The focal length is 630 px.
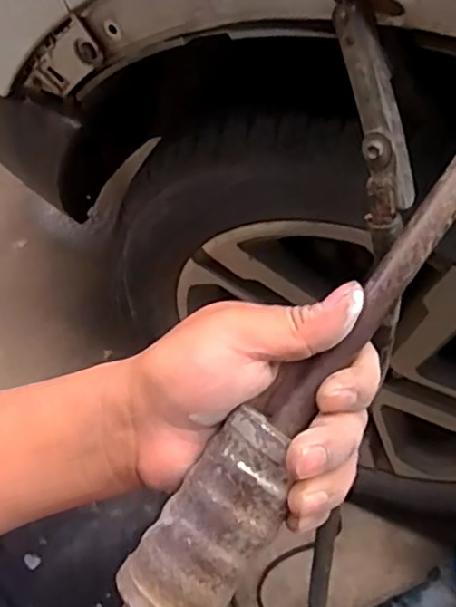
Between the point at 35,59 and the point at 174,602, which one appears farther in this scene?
the point at 35,59

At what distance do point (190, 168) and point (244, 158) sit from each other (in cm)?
7.6

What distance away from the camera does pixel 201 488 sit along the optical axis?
11.28 inches

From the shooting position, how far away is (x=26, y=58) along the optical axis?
61.7 cm

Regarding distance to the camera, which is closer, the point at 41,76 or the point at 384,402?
the point at 41,76

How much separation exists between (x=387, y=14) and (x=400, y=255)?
0.22 metres

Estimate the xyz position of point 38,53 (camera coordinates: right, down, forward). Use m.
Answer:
(-0.187, -0.245, 0.603)

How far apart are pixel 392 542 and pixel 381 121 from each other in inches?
33.23

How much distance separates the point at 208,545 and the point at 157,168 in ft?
1.74

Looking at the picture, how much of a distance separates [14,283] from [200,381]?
1081 millimetres

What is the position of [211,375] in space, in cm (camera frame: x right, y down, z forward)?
(-0.8, 3.2, 28.6)

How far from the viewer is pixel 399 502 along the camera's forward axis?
1011 mm

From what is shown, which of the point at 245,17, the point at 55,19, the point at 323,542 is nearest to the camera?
the point at 245,17

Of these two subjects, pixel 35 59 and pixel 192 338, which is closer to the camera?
pixel 192 338

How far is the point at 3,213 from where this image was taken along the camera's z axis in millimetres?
1377

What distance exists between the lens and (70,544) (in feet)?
1.67

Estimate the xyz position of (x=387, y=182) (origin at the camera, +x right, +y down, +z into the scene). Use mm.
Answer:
(111, -87, 461)

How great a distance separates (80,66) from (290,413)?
445mm

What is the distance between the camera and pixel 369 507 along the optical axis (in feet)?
3.50

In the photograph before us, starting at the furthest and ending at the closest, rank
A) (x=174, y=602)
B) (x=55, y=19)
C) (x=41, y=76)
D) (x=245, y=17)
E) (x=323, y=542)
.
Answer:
(x=323, y=542) > (x=41, y=76) > (x=55, y=19) > (x=245, y=17) > (x=174, y=602)

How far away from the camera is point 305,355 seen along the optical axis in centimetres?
29.9

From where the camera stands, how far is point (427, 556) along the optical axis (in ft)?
3.64

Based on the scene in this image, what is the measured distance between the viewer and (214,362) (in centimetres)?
28.5
